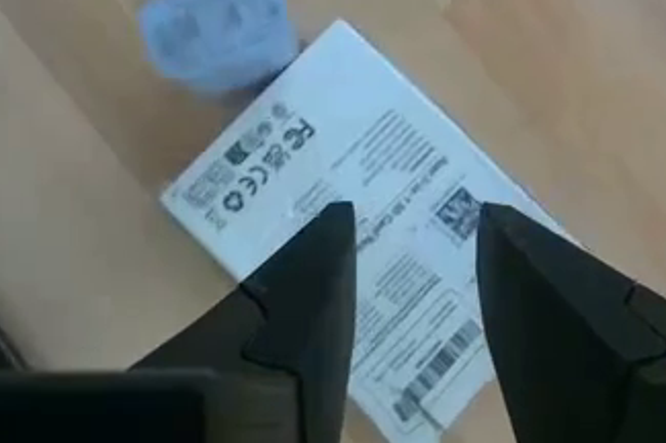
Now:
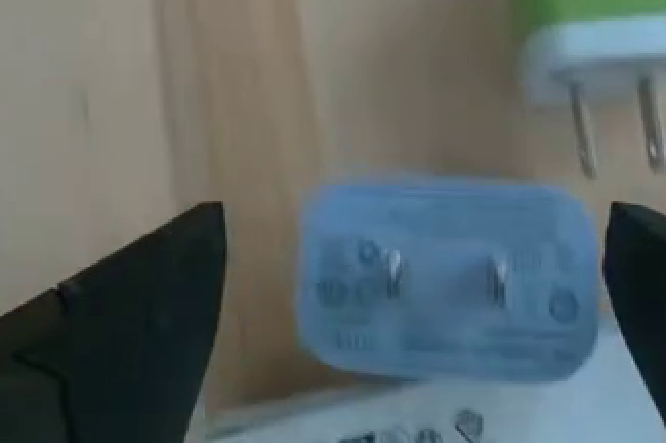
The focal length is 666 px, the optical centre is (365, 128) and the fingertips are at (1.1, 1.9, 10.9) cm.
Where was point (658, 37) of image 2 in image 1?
out of view
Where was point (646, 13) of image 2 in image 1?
out of view
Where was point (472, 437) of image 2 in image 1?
[283, 114]
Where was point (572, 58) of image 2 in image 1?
out of view
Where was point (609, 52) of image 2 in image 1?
out of view
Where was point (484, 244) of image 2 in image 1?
out of view
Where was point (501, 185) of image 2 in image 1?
out of view
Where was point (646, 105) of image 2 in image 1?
out of view
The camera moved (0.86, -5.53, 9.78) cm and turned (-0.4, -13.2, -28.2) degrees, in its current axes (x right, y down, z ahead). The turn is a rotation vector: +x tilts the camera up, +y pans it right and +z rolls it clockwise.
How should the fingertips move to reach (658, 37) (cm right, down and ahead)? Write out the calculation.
In image 1: out of view, so can't triangulate
Depth by eye ≈ 10.3 cm
Right of the camera = (x - centre x) * depth / focal length = (658 - 365) * 10.3 / 666 = 4.5 cm
Down from the camera = (y - centre y) * depth / focal length = (37 - 128) * 10.3 / 666 = -1.4 cm
Offset = (right, down, depth) - fingertips = (4.5, -1.4, 10.3) - (1.1, 1.9, 10.9) = (3.4, -3.3, -0.6) cm
Between the fingers? no
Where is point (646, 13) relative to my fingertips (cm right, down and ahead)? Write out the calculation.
In image 1: out of view, so can't triangulate
Depth by eye ≈ 10.2 cm
Right of the camera = (x - centre x) * depth / focal length = (646 - 365) * 10.2 / 666 = 4.3 cm
Down from the camera = (y - centre y) * depth / focal length = (13 - 128) * 10.2 / 666 = -1.8 cm
Offset = (right, down, depth) - fingertips = (4.3, -1.8, 10.2) - (1.1, 1.9, 10.9) = (3.2, -3.7, -0.7) cm
Between the fingers? no
